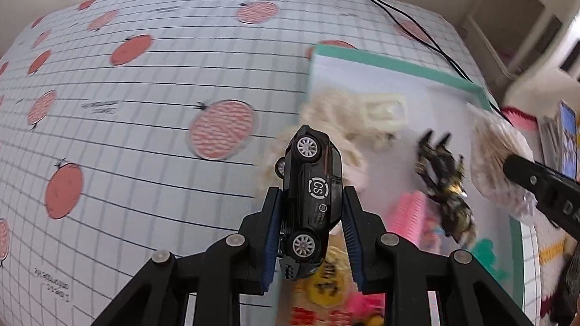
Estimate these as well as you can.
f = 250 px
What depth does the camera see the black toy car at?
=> 10.2 cm
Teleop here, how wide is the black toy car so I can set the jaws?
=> 2.7 cm
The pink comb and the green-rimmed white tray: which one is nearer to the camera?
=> the pink comb
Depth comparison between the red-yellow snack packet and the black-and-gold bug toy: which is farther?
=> the black-and-gold bug toy
